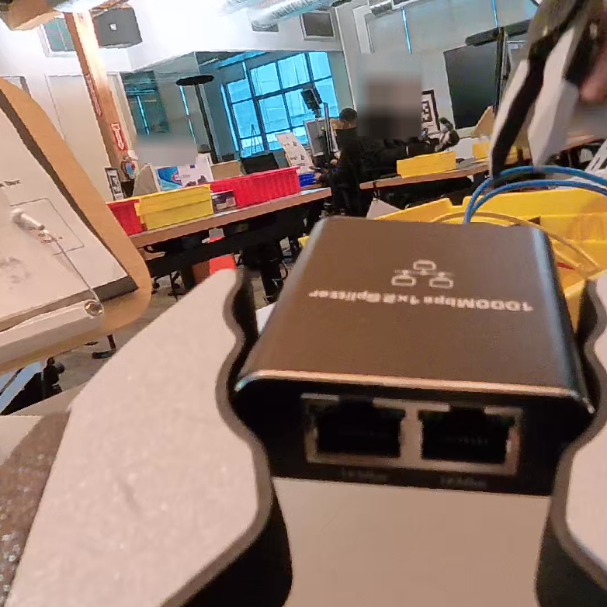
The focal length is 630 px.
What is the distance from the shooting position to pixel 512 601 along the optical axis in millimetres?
228

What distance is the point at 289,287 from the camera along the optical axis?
115 mm

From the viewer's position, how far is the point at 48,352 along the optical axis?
0.469 metres

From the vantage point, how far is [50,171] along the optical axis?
1.779ft

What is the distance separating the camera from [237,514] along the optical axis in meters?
0.075

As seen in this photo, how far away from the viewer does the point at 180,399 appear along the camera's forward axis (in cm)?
9.4

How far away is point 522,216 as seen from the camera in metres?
0.642
